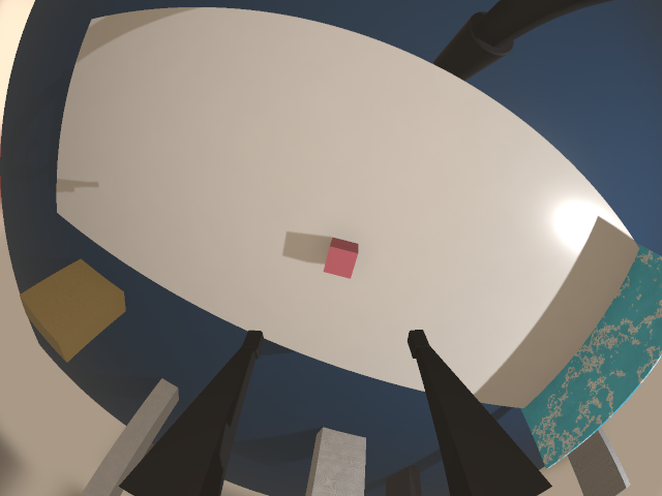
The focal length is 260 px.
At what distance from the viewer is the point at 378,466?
72.57 inches

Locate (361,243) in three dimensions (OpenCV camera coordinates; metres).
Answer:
(0.053, -0.008, 0.446)

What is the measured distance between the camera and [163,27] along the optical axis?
1.057 feet

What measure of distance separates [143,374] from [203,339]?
3.731 ft

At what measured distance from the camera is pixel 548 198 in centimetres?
37.2

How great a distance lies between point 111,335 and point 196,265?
2130mm

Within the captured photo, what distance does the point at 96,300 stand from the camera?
1.192m

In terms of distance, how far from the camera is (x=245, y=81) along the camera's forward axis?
0.365 m

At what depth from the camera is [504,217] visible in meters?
0.398

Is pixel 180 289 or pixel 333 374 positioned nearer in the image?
pixel 180 289

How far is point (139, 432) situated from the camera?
46.20 inches

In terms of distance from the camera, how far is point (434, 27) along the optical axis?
2.398 ft

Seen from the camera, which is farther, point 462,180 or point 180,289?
point 180,289

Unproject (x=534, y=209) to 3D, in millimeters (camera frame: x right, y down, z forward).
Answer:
(385, -73, 384)

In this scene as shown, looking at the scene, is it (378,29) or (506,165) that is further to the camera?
(378,29)

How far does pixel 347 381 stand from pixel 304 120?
143.2 cm

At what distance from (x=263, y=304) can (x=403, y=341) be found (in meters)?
0.305
